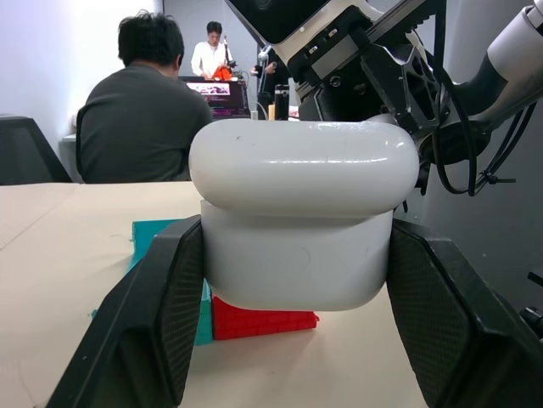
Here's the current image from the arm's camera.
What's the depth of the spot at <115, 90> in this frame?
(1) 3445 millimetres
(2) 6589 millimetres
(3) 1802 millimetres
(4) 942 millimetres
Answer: (4) 942 millimetres
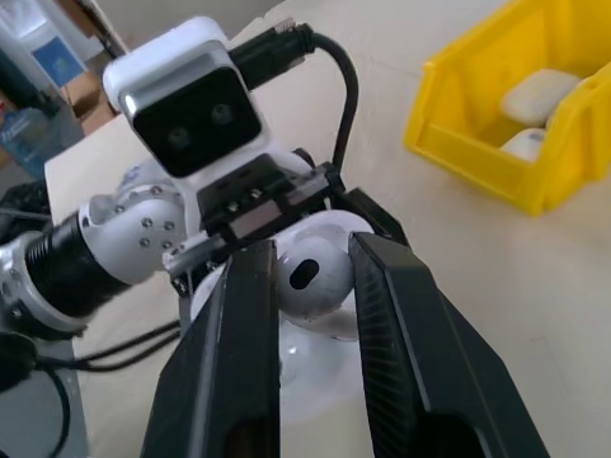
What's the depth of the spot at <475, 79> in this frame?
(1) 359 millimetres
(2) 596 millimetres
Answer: (1) 359 millimetres
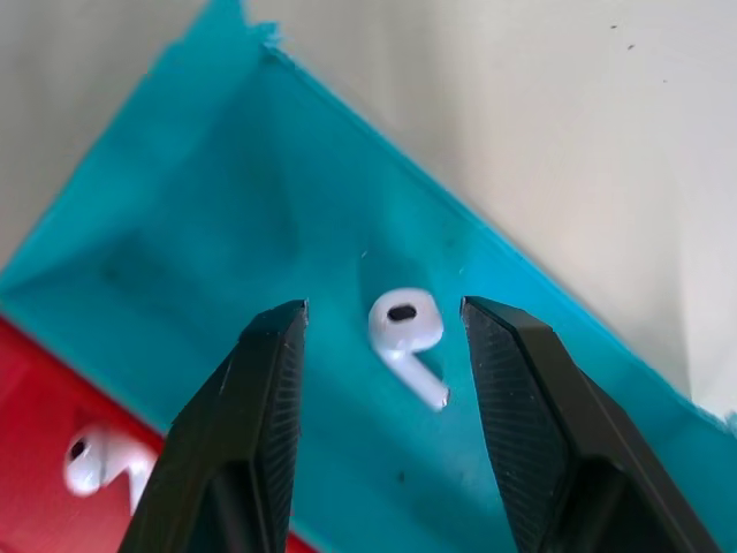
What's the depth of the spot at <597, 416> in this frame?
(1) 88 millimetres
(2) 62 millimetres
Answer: (2) 62 millimetres
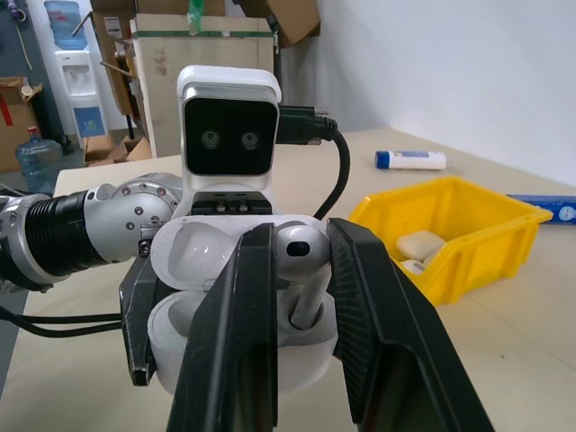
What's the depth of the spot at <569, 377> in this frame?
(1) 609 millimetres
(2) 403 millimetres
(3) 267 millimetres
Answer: (3) 267 millimetres
